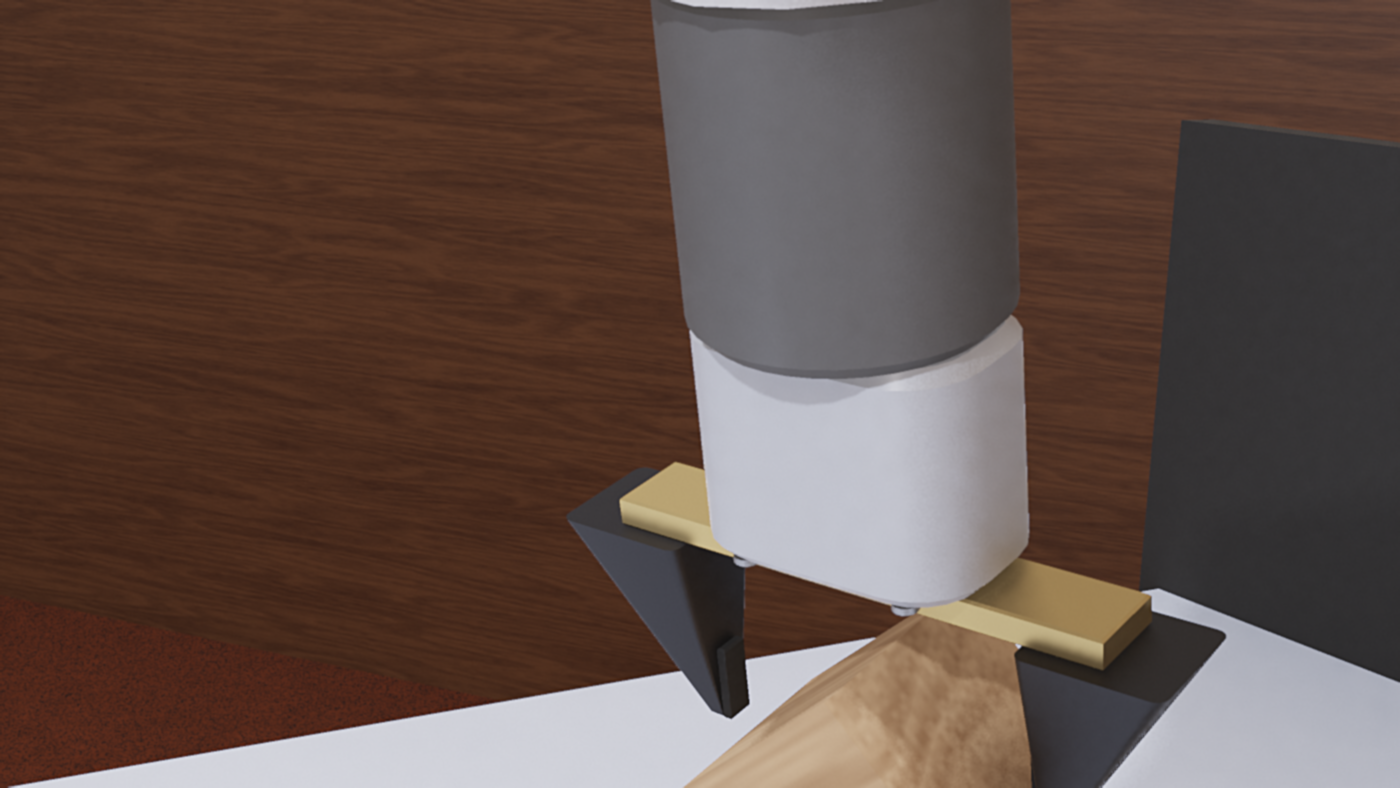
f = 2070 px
Which has the larger distance to the camera, the spot at pixel (203,623) or the spot at pixel (653,17)?
[A] the spot at pixel (203,623)
[B] the spot at pixel (653,17)

[A]

How far off is the spot at pixel (907,330) from whoever took this picture?
[A] 0.17 m
[B] 0.05 m
[C] 0.09 m
[D] 0.32 m

[D]

Next: the spot at pixel (5,13) or the spot at pixel (1096,634), which is closer to the camera?
[A] the spot at pixel (5,13)
[B] the spot at pixel (1096,634)

[B]

The spot at pixel (203,623) from the spot at pixel (907,330), distance?
[A] 3.34 m
[B] 1.70 m
[C] 12.83 m
[D] 6.54 m

[A]

Camera-to-spot at pixel (753,604) range?
[A] 1.50 m
[B] 3.08 m

[B]

What's the length of the vector from the spot at pixel (653,17) to the spot at pixel (753,604)?
[A] 28.19 m
[B] 2.77 m
[C] 13.01 m
[D] 6.01 m

[B]

Looking at this photo, what's the depth of the spot at pixel (886,624)?
[A] 1.87 m
[B] 2.99 m
[C] 1.17 m

[B]

Can you estimate how far the spot at pixel (1096,634) is from the spot at pixel (886,624)?
[A] 2.68 m
[B] 4.70 m

[A]

